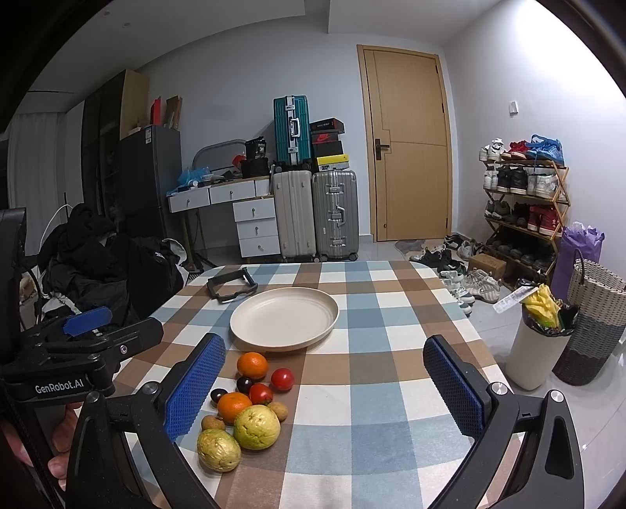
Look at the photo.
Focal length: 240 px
depth to point (x=192, y=178) = 2031 millimeters.
empty cream plate pixel = (x=284, y=318)
